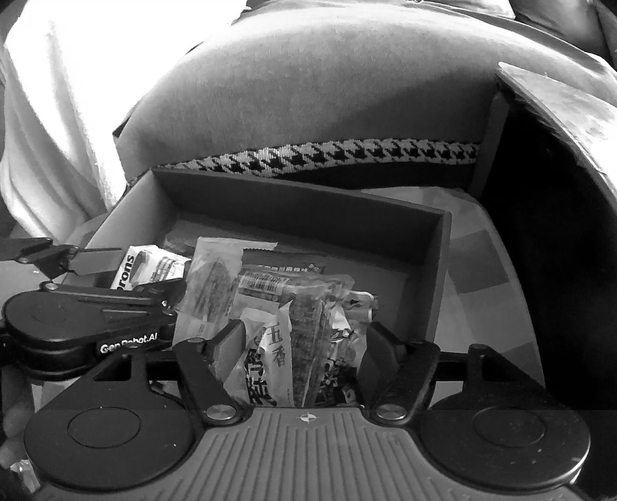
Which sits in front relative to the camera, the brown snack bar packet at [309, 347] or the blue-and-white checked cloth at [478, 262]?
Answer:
The brown snack bar packet is nearer the lens.
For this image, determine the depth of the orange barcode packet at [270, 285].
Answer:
I'd say 187 mm.
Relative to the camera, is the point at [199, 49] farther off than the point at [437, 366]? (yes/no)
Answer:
yes
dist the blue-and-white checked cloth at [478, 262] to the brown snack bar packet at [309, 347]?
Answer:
Estimated: 174 mm.
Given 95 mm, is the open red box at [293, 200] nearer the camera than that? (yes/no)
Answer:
no
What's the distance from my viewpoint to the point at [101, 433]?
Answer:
About 40 mm from the camera.
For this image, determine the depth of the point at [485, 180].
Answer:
I'd say 252 mm.
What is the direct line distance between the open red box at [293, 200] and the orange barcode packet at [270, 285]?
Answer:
The distance is about 74 mm.
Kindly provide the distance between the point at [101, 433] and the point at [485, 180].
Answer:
Estimated: 335 mm.
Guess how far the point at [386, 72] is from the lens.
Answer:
Maybe 186 mm.
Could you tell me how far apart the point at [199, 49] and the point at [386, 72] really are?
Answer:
Estimated: 198 mm.
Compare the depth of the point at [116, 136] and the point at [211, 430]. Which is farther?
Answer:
The farther one is the point at [116, 136].
